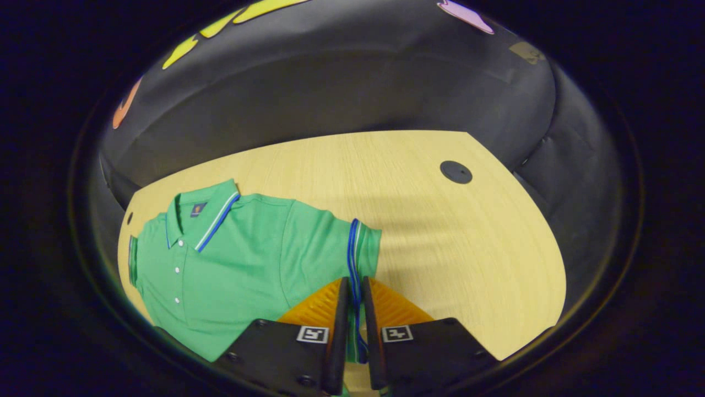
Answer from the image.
nearer of the point at x=447, y=128 and the green polo shirt at x=237, y=259	green polo shirt at x=237, y=259
depth at the wooden table at x=451, y=236 (inches)	6.0
greater camera distance (the point at x=469, y=103, the point at x=445, y=236)	point at x=469, y=103
more remote of the point at x=487, y=127 and the point at x=260, y=157	point at x=487, y=127
farther one between the point at x=441, y=226 and the point at x=422, y=278	point at x=441, y=226
Euclidean distance the wooden table at x=451, y=236 to the green polo shirt at x=237, y=259 (inches)	8.6
